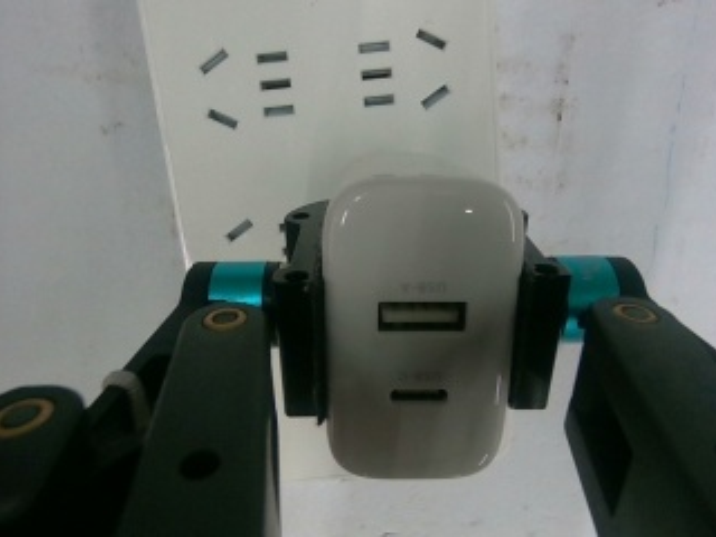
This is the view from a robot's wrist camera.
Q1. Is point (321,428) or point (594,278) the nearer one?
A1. Closer: point (594,278)

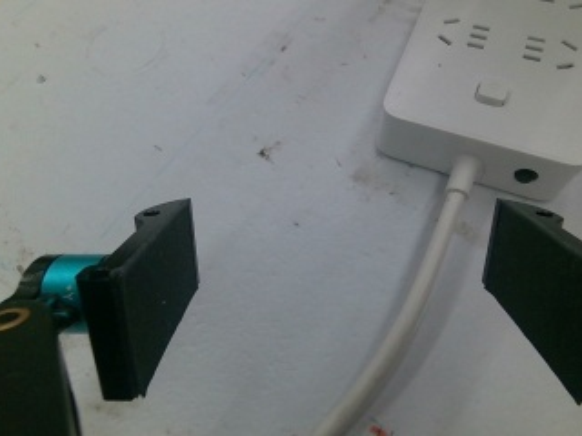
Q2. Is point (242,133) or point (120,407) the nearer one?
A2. Closer: point (120,407)

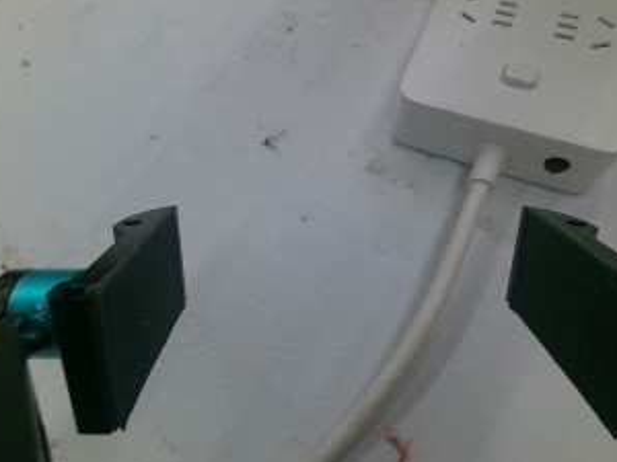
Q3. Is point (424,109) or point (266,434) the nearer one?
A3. Closer: point (266,434)

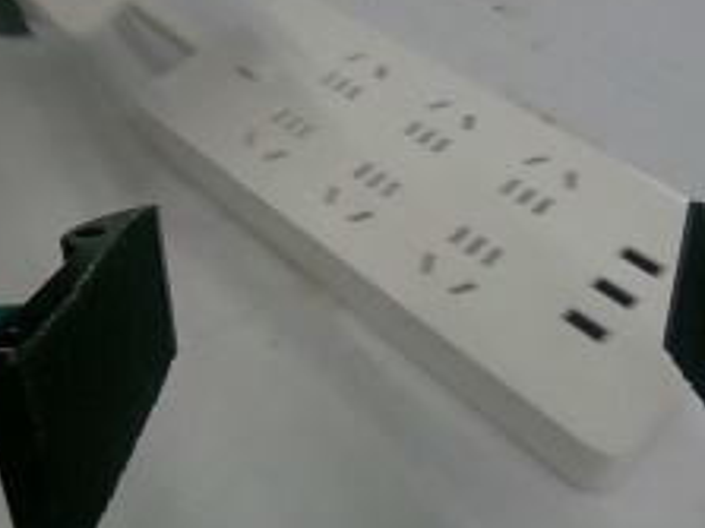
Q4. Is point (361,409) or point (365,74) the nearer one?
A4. Closer: point (361,409)

